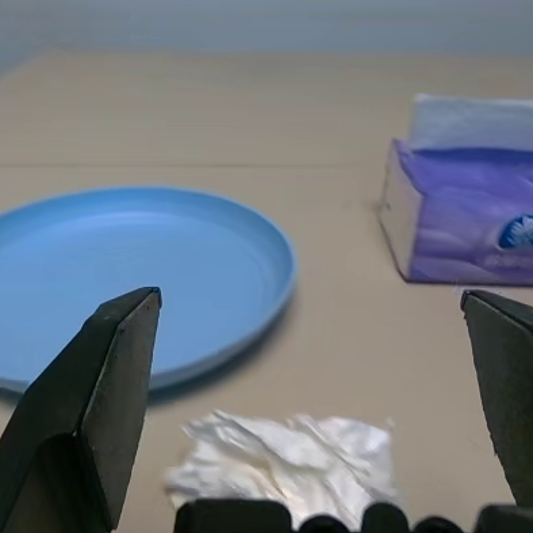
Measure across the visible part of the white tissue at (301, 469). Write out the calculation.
True span ~ 7.5 cm
Edges: (182, 462), (392, 476)
Span in the image = sqrt((392 - 182)**2 + (476 - 462)**2) = 210 px
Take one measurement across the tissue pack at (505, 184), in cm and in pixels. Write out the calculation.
True span ~ 10.2 cm
Edges: (502, 283), (508, 100)
Span in the image = sqrt((508 - 502)**2 + (283 - 100)**2) = 183 px
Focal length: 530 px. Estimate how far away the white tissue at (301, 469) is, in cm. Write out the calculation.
Distance from the camera = focal length * true span / span in the image = 530 * 7.5 / 210 = 18.9 cm
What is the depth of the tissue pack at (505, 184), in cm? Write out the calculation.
Distance from the camera = focal length * true span / span in the image = 530 * 10.2 / 183 = 29.5 cm
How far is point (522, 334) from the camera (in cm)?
9.4
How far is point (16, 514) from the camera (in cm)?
6.4
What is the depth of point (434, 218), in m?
0.289
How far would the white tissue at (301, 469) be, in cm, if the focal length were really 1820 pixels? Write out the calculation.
Distance from the camera = focal length * true span / span in the image = 1820 * 7.5 / 210 = 65.0 cm
